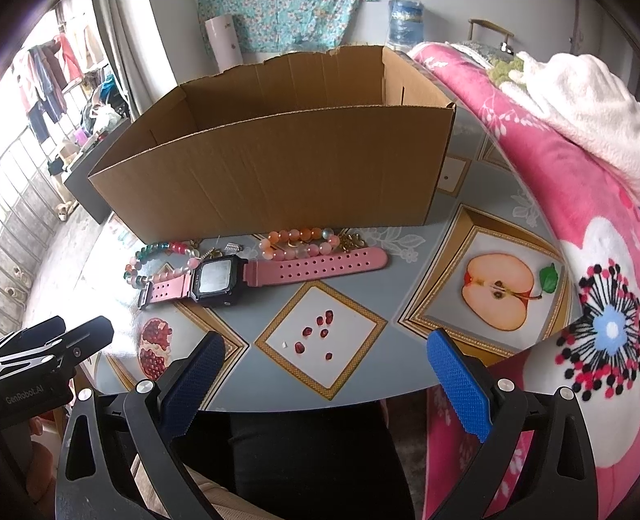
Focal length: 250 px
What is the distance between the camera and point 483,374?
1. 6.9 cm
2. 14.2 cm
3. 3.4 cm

1

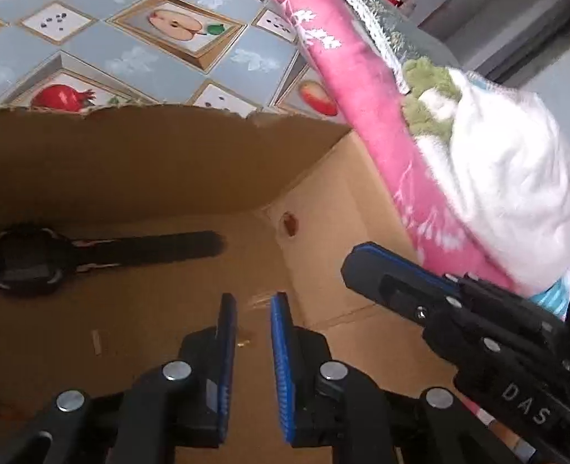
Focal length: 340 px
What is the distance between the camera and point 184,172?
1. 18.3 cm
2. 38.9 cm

1

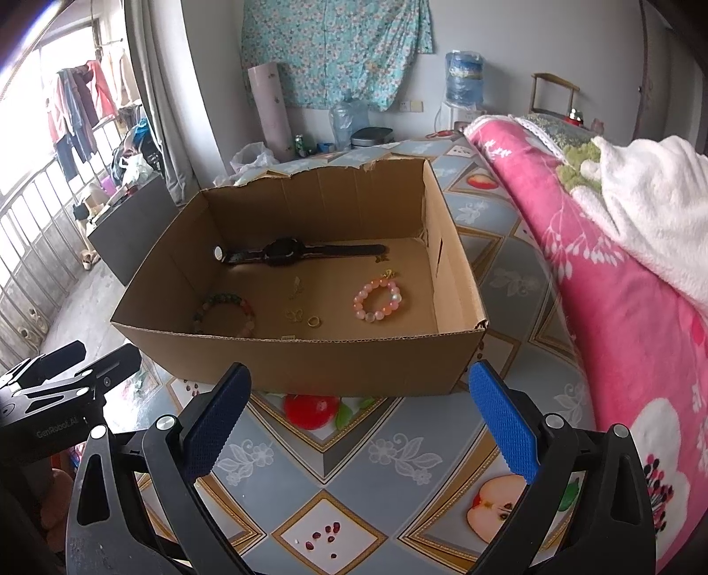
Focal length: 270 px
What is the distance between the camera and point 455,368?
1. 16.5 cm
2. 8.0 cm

1

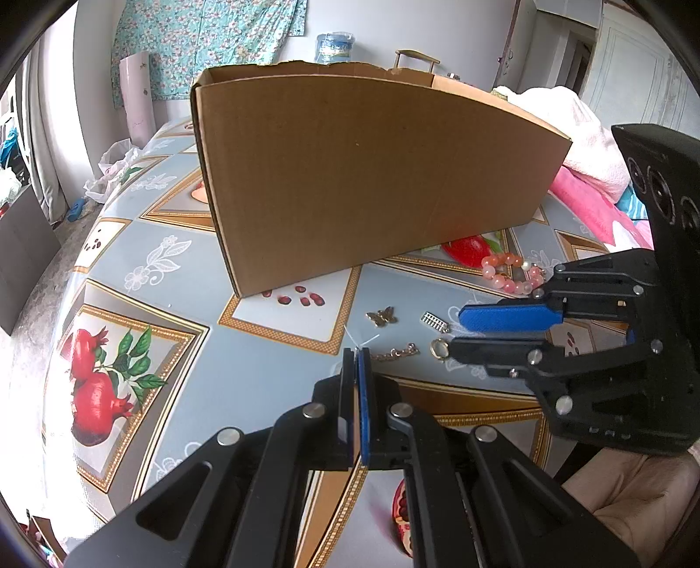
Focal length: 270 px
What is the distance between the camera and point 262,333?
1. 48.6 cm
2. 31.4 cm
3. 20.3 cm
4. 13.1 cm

4

